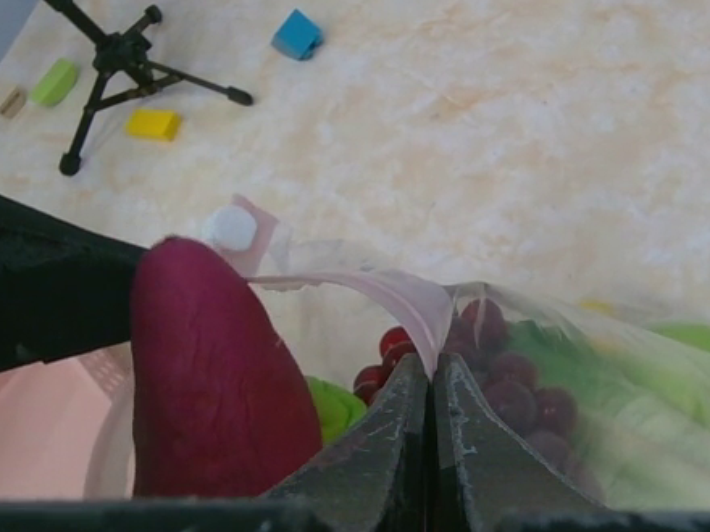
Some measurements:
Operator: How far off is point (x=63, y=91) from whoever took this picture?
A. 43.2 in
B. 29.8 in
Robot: B. 29.8 in
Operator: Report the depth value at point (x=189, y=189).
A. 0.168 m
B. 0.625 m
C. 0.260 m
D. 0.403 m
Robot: B. 0.625 m
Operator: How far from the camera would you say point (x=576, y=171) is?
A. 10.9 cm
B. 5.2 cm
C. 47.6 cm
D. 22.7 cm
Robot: C. 47.6 cm
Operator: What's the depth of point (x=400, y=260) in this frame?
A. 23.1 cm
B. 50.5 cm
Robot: B. 50.5 cm
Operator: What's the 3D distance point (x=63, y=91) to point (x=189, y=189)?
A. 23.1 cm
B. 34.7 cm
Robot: A. 23.1 cm
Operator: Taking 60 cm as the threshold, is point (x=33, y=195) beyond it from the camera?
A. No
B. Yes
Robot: B. Yes
